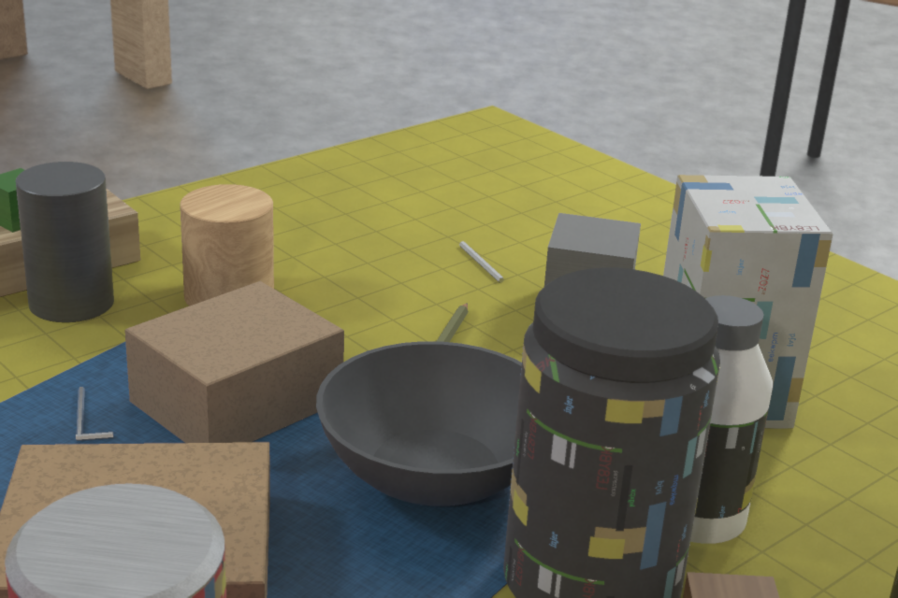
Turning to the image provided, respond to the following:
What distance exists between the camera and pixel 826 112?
275.1 cm

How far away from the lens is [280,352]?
71.4 centimetres

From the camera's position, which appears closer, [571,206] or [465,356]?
[465,356]

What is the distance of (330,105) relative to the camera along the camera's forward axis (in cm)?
292.2

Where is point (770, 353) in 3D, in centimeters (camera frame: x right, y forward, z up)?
(17.3, 73.8, -3.0)

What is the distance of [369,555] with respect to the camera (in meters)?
0.645

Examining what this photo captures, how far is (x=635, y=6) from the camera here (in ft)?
12.240

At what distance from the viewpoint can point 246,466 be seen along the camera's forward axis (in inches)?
25.47

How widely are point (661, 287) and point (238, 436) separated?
0.250 m

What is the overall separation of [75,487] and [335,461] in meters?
0.141

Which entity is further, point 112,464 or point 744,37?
point 744,37

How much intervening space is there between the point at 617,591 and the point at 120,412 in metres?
0.302

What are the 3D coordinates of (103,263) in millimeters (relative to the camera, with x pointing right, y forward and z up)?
(-208, 825, 21)

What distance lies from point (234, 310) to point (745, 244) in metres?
0.277

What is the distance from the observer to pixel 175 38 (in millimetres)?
3269

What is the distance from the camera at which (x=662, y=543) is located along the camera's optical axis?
58.1cm

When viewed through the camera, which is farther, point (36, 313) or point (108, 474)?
point (36, 313)
